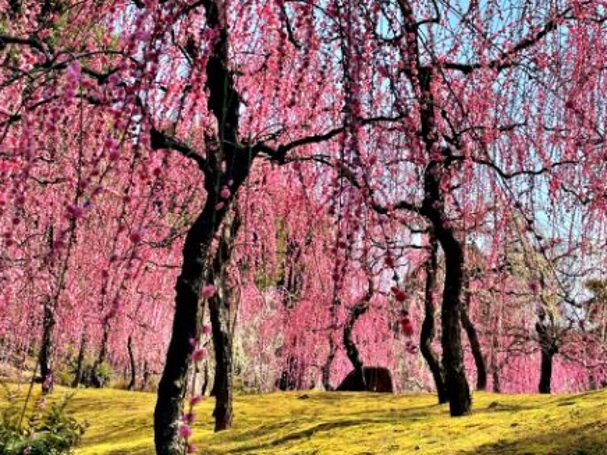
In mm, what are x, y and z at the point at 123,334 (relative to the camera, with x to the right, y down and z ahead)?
(-3463, 2045, 15789)

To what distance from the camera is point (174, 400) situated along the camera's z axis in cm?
470

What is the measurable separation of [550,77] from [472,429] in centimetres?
289

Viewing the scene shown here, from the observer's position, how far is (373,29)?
9.02 feet

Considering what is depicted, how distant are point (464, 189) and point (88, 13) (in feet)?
10.7

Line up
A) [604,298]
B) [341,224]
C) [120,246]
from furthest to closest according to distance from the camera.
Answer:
[604,298] → [120,246] → [341,224]

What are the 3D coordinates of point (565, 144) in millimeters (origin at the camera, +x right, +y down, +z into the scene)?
(1979, -627, 5897)

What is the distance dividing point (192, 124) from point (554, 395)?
613 centimetres

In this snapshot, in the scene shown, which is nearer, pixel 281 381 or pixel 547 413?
pixel 547 413

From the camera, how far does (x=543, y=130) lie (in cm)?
536

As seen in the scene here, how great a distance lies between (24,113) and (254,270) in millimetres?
7738

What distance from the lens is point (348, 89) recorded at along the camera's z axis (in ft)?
8.12

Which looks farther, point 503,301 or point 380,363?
point 380,363

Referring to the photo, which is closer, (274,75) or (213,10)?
(213,10)

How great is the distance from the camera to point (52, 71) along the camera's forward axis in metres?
2.91

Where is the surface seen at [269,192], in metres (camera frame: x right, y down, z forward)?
(-0.37, -0.39, 8.76)

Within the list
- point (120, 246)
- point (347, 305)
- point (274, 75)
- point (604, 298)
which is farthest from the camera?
point (604, 298)

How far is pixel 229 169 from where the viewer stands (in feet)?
14.9

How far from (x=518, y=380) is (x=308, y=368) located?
17.0ft

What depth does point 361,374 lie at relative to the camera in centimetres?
1607

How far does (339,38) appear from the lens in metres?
2.63

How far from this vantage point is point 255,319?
56.0 ft

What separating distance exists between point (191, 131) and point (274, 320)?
9.75 metres
